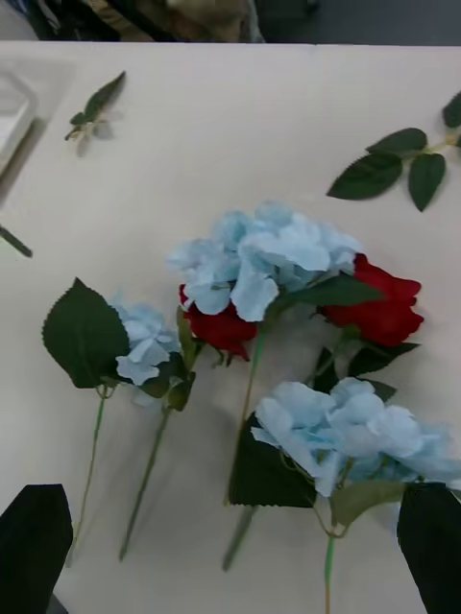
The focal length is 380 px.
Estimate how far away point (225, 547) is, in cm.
35.6
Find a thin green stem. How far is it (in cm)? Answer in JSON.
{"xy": [130, 528], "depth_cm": 40.4}
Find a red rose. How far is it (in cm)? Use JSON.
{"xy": [394, 318], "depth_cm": 30.1}
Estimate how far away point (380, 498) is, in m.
0.249
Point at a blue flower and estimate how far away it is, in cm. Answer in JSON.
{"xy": [322, 436], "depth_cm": 24.2}
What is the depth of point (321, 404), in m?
0.265
